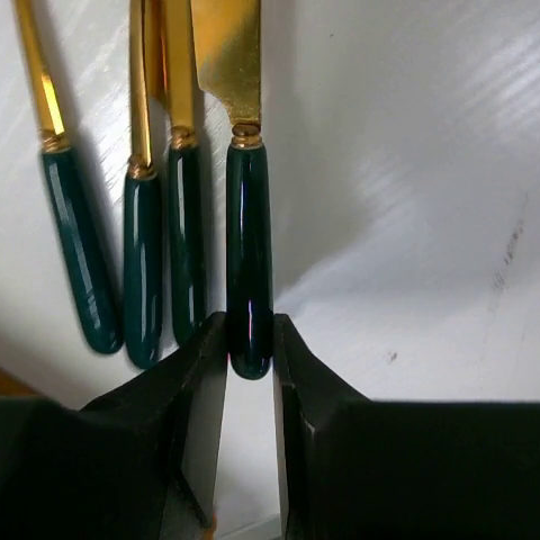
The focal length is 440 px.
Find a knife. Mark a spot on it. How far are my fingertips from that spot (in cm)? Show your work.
Where the fingertips would meet: pixel (250, 323), depth ≈ 14.9 cm
Knife: pixel (96, 304), depth ≈ 15.5 cm
Ahead = object depth - fingertip depth = 15.5 - 14.9 = 0.6 cm
Right of the fingertips ≈ -5.5 cm
Down from the fingertips ≈ -0.6 cm
Total distance = √(ahead² + right² + down²) = √(0.6² + (-5.5)² + (-0.6)²) = 5.6 cm
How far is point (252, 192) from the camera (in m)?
0.121
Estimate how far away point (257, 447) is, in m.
0.212
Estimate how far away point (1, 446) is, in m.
0.032
